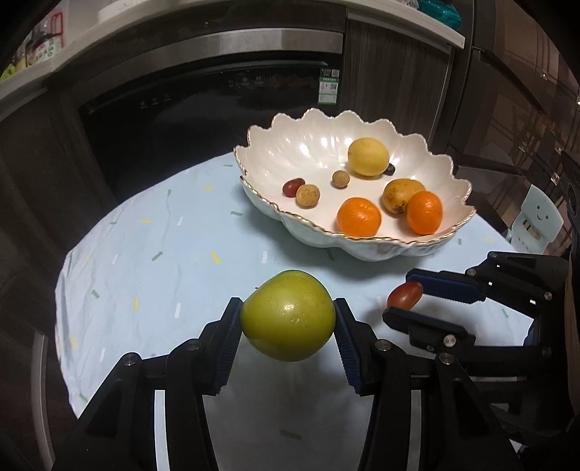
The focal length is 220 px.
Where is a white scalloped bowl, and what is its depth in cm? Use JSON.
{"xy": [309, 148], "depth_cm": 31.2}
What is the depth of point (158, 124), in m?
0.367
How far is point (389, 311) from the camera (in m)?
0.122
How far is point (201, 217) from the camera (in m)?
0.251
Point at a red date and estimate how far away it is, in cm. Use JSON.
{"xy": [290, 187], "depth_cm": 25.2}
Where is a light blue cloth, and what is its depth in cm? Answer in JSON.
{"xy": [158, 270], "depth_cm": 20.2}
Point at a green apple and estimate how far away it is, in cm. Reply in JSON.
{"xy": [286, 317], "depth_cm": 9.1}
